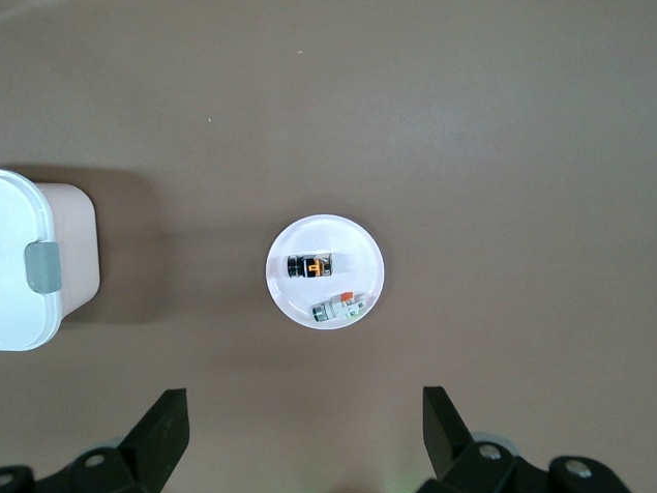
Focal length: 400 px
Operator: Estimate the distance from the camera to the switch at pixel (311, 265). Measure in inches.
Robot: 24.7 inches
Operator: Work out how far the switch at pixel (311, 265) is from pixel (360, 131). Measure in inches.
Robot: 8.6 inches
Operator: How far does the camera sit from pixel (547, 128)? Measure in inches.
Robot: 23.0 inches
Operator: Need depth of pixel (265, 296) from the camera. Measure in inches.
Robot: 26.0 inches
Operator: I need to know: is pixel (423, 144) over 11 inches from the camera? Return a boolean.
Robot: true
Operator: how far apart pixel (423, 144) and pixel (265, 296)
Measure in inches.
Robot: 13.6 inches
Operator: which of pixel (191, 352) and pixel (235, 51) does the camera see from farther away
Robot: pixel (191, 352)
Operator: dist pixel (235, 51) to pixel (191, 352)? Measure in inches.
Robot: 19.3 inches
